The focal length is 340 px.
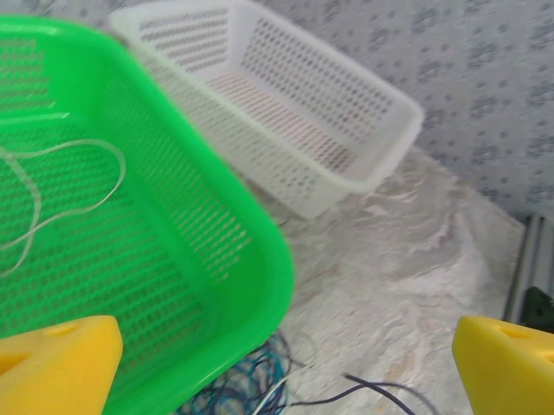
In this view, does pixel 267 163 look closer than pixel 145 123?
No

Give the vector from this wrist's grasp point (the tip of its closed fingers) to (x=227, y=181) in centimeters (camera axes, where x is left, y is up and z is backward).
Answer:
(4.4, 5.6, -17.9)

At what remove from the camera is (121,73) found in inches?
13.16

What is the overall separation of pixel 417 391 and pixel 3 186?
1.399 feet

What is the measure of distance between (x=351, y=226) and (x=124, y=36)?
1.093ft

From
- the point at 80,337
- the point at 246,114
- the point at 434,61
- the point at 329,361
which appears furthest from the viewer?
the point at 434,61

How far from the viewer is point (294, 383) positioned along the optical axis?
0.285 metres

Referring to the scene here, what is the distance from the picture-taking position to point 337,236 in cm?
41.2

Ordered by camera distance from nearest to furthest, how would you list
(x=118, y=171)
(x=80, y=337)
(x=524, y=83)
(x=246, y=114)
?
(x=80, y=337) < (x=246, y=114) < (x=118, y=171) < (x=524, y=83)

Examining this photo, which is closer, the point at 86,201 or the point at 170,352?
the point at 170,352

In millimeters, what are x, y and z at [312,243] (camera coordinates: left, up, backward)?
(-35, -41, -392)

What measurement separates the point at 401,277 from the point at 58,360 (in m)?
0.387

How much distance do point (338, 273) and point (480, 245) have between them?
0.861 ft

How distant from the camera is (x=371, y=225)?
0.446 meters

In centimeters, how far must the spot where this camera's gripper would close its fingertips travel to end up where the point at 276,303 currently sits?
12.9

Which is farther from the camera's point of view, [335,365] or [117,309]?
[335,365]

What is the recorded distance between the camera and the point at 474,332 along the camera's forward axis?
84 millimetres

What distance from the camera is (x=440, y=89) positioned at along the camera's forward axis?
626mm

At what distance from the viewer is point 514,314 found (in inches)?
16.73

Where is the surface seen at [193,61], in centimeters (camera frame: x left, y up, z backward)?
(13.0, 21.7, -50.0)

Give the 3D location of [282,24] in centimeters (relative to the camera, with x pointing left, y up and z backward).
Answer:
(-0.2, 28.2, -51.8)

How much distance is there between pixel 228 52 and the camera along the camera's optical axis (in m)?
0.553

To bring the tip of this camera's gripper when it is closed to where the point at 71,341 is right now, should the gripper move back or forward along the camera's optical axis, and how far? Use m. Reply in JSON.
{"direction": "back", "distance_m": 0.018}

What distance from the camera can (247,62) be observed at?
22.21 inches

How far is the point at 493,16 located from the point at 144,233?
60.9 cm

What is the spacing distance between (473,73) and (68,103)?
0.618m

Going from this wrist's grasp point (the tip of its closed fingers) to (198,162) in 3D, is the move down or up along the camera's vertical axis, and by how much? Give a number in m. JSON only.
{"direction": "up", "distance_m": 0.073}
